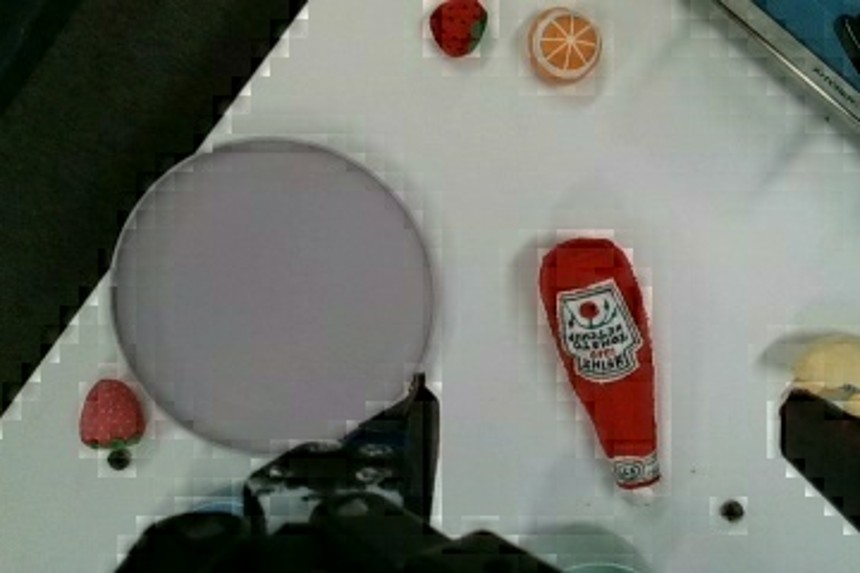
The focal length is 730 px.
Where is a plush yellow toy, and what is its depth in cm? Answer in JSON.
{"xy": [858, 368], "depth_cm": 49.5}
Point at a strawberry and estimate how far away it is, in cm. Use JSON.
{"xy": [113, 414], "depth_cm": 51.9}
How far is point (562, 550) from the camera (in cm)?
51.4
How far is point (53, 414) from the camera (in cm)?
52.5
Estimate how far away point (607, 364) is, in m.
0.478
